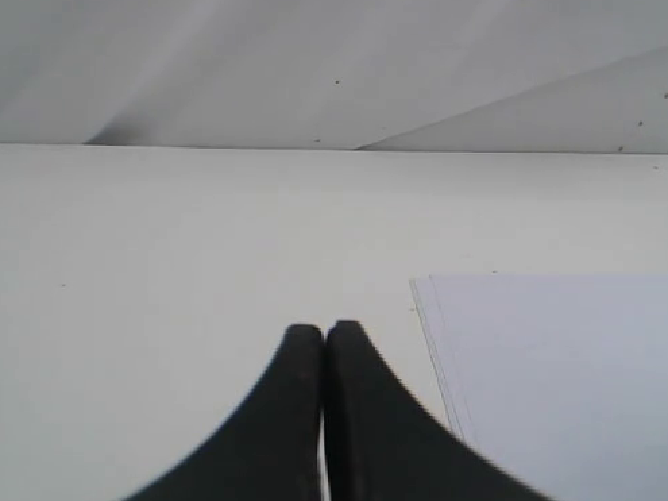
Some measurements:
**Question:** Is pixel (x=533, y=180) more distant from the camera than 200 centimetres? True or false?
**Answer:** False

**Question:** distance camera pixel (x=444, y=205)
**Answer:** Around 60.7 centimetres

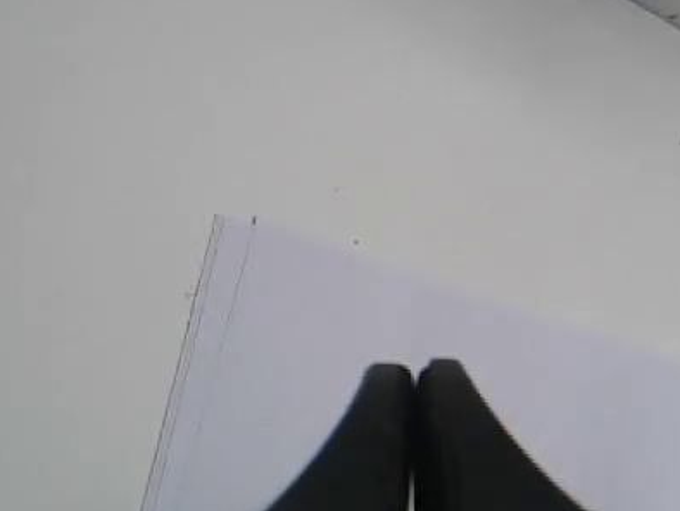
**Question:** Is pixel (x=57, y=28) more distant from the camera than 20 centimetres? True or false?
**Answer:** True

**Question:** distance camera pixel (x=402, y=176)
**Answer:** Around 42.4 centimetres

